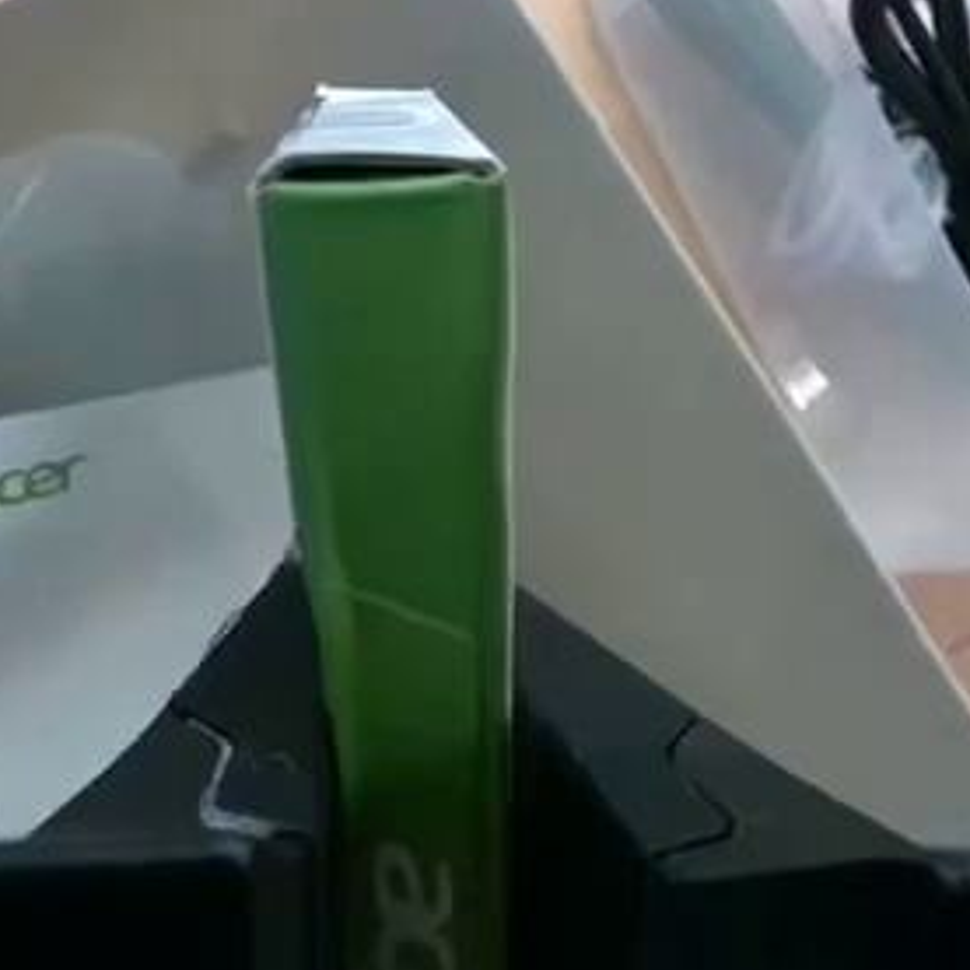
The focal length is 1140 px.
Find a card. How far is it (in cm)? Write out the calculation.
Position in the image: (393, 460)
Opposite edges: (302, 571), (509, 569)
Size in pixels = sqrt((509 - 302)^2 + (571 - 569)^2) = 207 px
True size ≈ 1.3 cm
Distance from the camera = focal length * true size / size in pixels = 1140 * 1.3 / 207 = 7.2 cm
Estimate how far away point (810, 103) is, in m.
0.270
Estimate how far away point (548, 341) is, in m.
0.190
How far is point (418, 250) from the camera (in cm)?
6.4
